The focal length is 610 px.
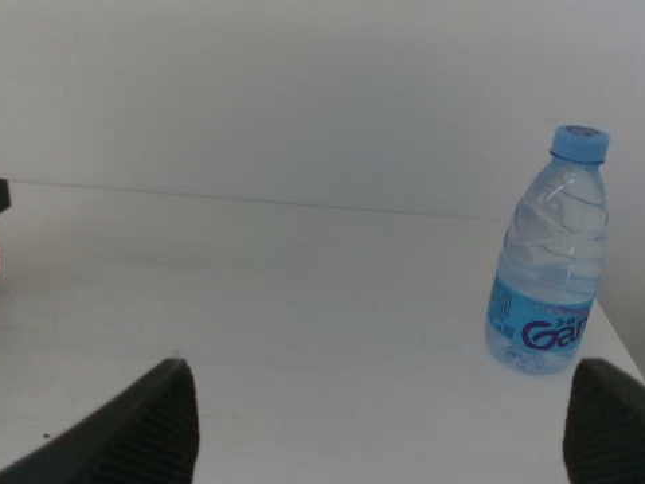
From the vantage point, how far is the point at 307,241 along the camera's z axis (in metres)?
0.572

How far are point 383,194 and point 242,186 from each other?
147 millimetres

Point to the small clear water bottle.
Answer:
(552,256)

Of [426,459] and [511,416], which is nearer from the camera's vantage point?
[426,459]

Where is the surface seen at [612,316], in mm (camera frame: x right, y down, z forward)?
(327, 84, 678)

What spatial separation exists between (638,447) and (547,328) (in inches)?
12.10

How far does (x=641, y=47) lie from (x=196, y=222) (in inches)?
17.34

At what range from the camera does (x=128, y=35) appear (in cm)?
57.0

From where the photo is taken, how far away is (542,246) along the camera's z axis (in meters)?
0.367

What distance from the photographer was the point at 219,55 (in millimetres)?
573

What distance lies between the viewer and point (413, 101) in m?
0.580

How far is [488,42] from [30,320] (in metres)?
0.441

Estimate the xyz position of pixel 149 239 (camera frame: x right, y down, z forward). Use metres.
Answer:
(-0.156, -0.002, 0.554)

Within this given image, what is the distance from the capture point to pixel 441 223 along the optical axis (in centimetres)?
63.0

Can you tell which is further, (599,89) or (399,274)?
(599,89)

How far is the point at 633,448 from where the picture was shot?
3.64 inches

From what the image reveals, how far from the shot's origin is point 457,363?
42.0 centimetres
